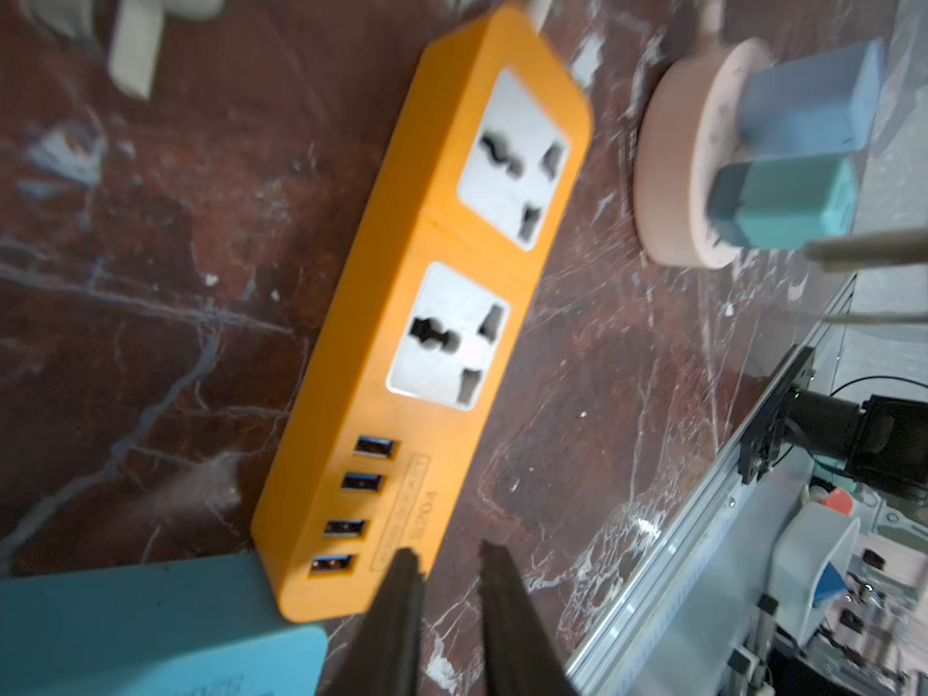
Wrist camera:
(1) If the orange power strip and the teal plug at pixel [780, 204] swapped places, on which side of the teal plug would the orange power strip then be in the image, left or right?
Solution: right
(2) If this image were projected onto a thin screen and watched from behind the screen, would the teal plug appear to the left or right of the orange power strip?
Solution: left
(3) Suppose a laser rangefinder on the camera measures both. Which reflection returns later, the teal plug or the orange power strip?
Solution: the teal plug
